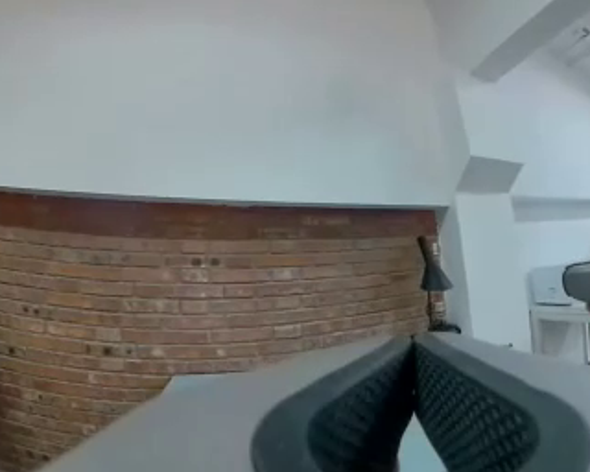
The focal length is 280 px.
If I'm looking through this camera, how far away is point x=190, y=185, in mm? around 1103 millimetres
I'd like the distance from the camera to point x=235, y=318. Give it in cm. around 119.9 centimetres
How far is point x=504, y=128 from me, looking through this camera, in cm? around 108.8 centimetres
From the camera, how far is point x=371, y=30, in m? around 1.316 metres
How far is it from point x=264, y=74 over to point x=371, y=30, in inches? around 28.4 inches
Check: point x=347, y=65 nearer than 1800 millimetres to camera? yes
